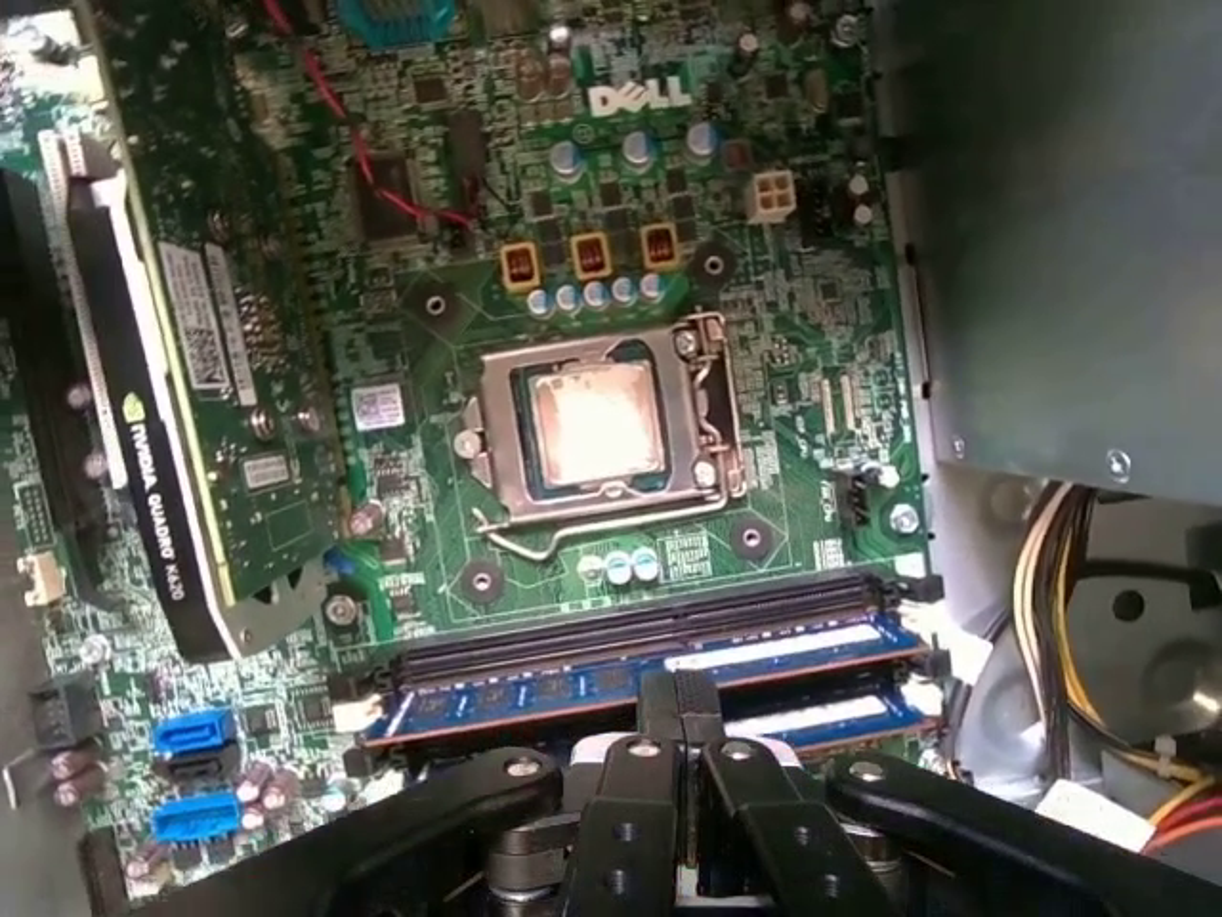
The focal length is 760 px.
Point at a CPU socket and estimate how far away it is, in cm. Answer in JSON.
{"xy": [590, 428], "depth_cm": 19.9}
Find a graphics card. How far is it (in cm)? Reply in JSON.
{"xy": [144, 383], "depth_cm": 12.9}
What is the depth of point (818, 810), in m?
0.10
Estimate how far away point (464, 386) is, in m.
0.20
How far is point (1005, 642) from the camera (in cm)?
22.5
